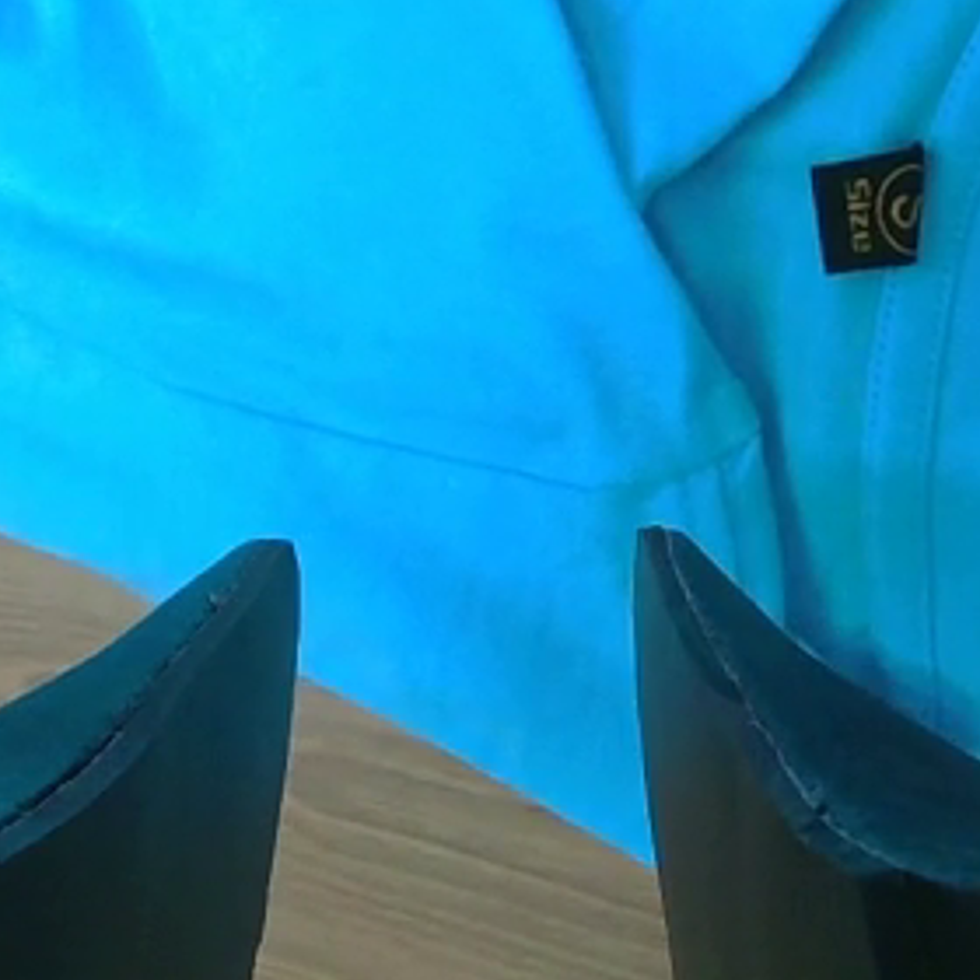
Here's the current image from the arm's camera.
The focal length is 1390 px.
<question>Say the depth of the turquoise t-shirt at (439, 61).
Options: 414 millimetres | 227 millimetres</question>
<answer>227 millimetres</answer>
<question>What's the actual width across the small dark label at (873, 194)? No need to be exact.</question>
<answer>15 millimetres</answer>
